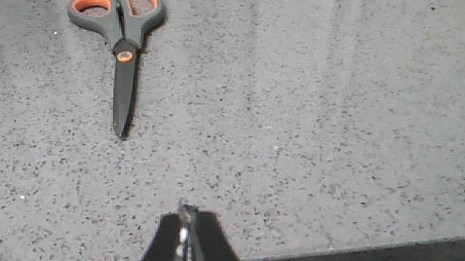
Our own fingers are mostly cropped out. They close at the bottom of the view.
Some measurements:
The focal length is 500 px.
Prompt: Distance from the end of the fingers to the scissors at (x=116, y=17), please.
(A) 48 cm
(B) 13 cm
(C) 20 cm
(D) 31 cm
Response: D

